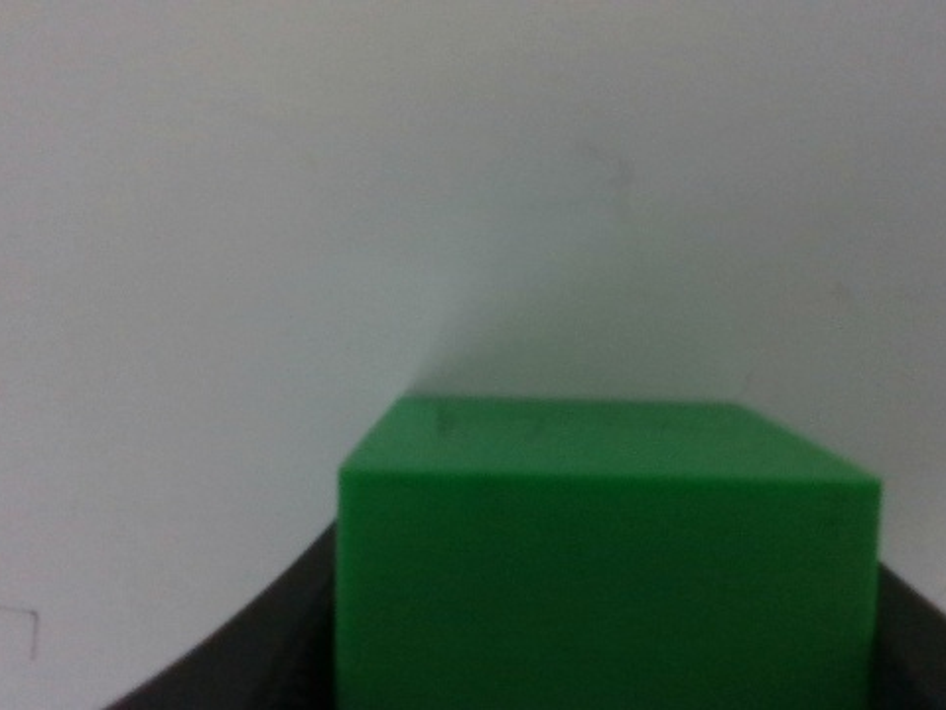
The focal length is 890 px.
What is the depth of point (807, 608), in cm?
8.7
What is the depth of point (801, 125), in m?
0.13
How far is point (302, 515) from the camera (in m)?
0.13
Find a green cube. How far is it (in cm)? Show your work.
Pixel: (608, 553)
Edge pixels: (337, 553), (876, 553)
Apparent span = 876 - 337 = 539 px
Real span ≈ 5.3 cm
Depth = focal length * real span / apparent span = 890 * 5.3 / 539 = 8.8 cm
